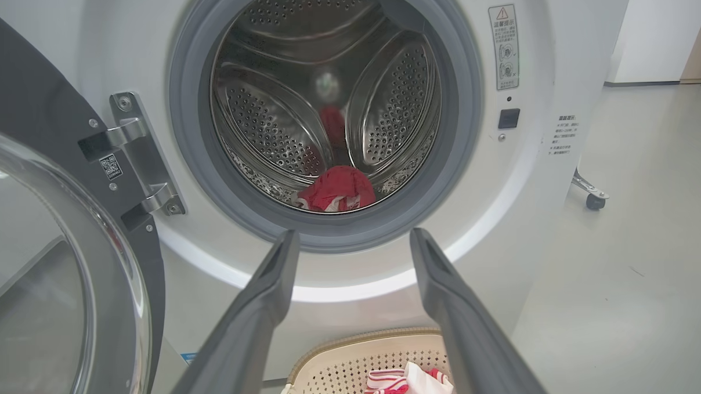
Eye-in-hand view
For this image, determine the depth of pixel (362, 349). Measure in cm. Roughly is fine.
43
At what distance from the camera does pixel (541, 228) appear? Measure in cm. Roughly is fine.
34
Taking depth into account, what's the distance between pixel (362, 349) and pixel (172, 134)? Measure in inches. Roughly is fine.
15
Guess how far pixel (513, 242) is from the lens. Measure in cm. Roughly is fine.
35
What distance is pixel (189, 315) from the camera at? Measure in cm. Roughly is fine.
39
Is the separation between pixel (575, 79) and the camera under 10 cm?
no
